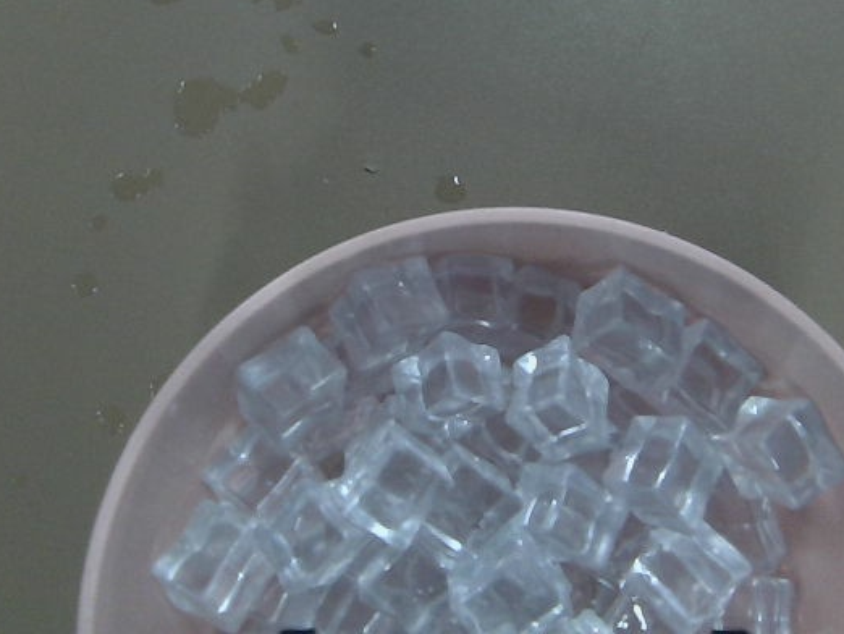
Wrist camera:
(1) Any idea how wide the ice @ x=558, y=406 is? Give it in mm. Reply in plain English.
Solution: The ice @ x=558, y=406 measures 32mm across.
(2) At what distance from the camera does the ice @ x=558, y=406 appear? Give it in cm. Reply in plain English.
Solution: Along the camera's viewing axis, the ice @ x=558, y=406 is 20.3cm out.
